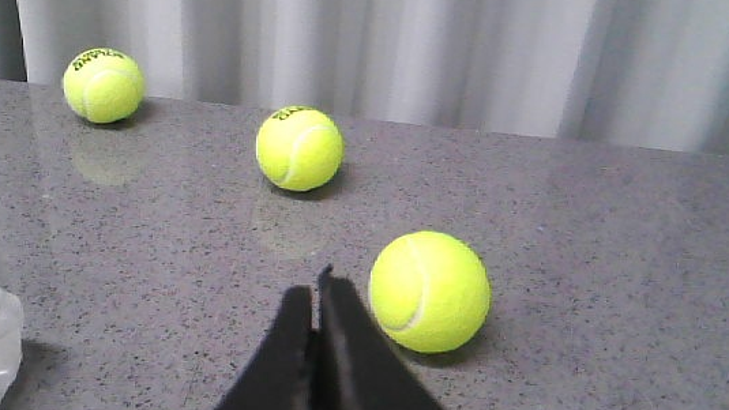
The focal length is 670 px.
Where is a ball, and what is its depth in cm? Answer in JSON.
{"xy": [428, 279], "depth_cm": 35.5}
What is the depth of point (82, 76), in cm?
57.8
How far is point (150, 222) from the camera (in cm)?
47.9
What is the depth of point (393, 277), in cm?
36.7
